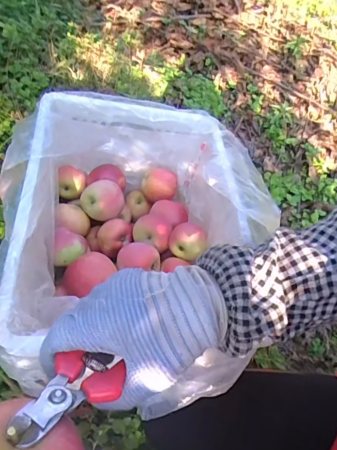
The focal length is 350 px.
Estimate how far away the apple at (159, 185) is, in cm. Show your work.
Edge pixels: (141, 185), (177, 185)
Real size ≈ 8.1 cm
Apparent size = 177 - 141 = 36 px
Distance from the camera = focal length · real size / apparent size = 350 · 8.1 / 36 = 78.8 cm
